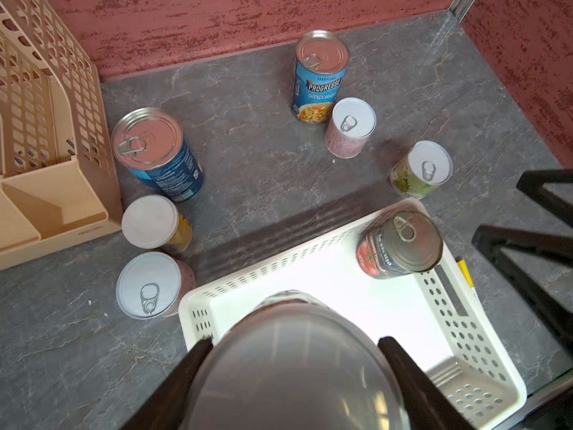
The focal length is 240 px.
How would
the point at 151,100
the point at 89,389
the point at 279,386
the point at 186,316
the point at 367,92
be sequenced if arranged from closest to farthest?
the point at 279,386, the point at 186,316, the point at 89,389, the point at 151,100, the point at 367,92

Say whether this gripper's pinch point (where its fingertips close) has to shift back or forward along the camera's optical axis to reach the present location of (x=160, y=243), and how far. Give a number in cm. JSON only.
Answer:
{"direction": "forward", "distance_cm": 21.4}

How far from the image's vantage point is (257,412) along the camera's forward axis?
69 mm

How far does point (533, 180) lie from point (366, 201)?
9.45 inches

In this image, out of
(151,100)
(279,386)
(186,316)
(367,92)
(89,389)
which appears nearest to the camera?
(279,386)

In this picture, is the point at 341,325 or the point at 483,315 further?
the point at 483,315

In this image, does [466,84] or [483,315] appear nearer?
[483,315]

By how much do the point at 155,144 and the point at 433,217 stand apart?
44.9 cm

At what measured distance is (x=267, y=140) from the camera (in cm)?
44.8

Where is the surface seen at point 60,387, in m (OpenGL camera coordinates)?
(-0.287, -0.206, -0.318)

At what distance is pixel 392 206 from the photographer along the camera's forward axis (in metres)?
0.333

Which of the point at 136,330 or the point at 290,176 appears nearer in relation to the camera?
the point at 136,330

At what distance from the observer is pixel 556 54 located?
477 mm

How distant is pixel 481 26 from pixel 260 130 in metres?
0.635

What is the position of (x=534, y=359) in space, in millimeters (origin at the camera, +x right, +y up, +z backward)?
(380, -208, -356)

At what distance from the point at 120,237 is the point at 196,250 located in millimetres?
117

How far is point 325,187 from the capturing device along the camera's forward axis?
426mm

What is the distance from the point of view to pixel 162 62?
503 millimetres

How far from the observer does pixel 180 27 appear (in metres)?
0.459

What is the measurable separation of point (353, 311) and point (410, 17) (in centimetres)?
65.8

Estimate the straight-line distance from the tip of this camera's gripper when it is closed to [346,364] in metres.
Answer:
0.028

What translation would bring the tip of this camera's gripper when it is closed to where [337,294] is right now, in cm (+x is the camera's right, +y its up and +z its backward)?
(7.6, -6.3, -27.3)

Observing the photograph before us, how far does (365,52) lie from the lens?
20.89 inches

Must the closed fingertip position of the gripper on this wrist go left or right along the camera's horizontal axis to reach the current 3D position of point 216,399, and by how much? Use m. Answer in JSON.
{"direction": "left", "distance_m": 0.023}

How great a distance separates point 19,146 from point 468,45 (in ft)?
2.884

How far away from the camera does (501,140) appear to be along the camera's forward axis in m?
0.478

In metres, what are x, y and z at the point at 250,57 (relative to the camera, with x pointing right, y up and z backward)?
(-0.074, 0.309, -0.506)
